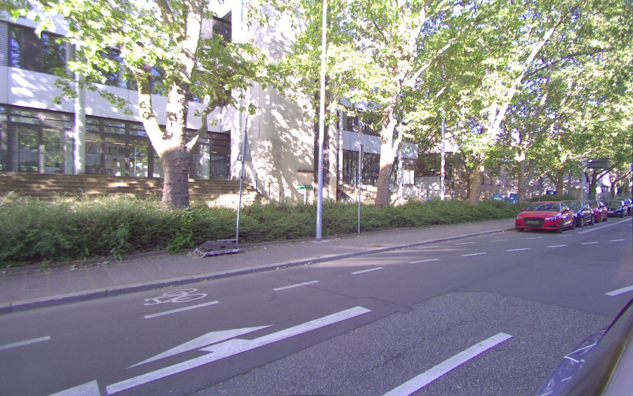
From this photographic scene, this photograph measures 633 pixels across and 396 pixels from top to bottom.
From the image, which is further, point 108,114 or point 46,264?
point 108,114

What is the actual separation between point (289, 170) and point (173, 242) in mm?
12421

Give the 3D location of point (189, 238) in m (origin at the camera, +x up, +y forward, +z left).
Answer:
(-1.03, 8.02, 3.01)

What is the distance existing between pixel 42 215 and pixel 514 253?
11.0 m

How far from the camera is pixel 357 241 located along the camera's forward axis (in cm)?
1058

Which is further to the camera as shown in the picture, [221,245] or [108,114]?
[108,114]

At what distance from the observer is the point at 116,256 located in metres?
7.01

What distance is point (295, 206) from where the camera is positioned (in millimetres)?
12325

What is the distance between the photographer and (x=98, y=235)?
703 centimetres

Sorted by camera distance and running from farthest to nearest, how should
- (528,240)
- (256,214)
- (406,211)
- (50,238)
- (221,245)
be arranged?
(406,211)
(528,240)
(256,214)
(221,245)
(50,238)

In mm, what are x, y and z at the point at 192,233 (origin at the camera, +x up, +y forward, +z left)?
(-927, 8037, 2957)

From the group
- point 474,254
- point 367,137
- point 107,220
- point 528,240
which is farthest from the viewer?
point 367,137

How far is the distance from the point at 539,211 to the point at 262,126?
1464 cm

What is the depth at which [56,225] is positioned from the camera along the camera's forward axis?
6.39m

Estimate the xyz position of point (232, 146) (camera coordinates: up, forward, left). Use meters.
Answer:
(2.92, 20.67, 5.04)

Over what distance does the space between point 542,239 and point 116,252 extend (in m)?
13.6

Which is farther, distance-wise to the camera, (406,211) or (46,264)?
(406,211)

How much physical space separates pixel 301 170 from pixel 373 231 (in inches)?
345

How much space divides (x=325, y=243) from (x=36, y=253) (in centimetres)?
692

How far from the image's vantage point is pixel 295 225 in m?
10.6

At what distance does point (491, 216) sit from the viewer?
19508 mm

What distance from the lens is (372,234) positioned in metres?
12.0

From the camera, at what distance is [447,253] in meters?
8.90
